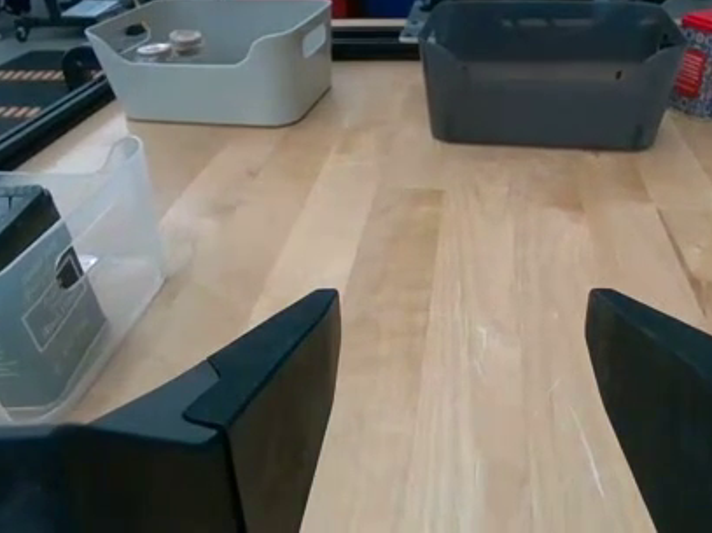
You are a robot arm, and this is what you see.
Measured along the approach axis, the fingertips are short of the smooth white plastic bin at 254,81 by 37.8 cm.
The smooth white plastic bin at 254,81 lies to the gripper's left.
